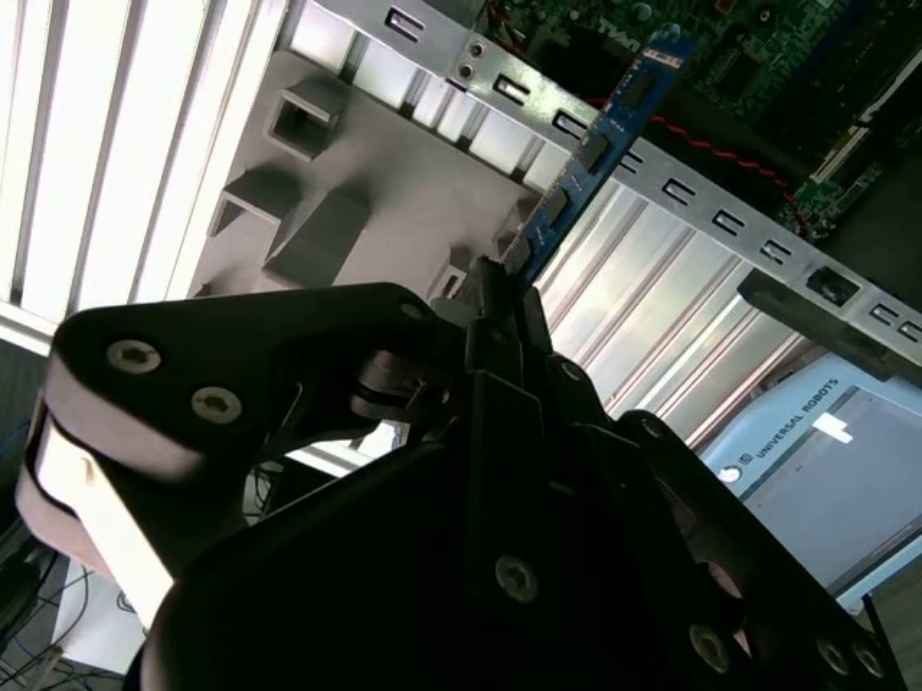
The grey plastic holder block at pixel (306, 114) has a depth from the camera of 33.2 cm.
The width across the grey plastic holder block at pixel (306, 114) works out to 3.8 cm.
